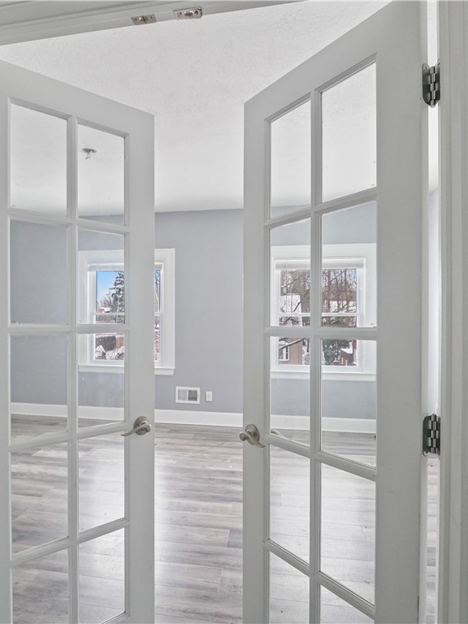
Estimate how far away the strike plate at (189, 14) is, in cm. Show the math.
Endpoints: (175, 14), (202, 12)
Physical size ≈ 6.8 cm
Size in the image = sqrt((202 - 175)^2 + (14 - 12)^2) = 27 px
Focal length ≈ 380 px
Distance = focal length * physical size / size in the image = 380 * 6.8 / 27 = 95.7 cm
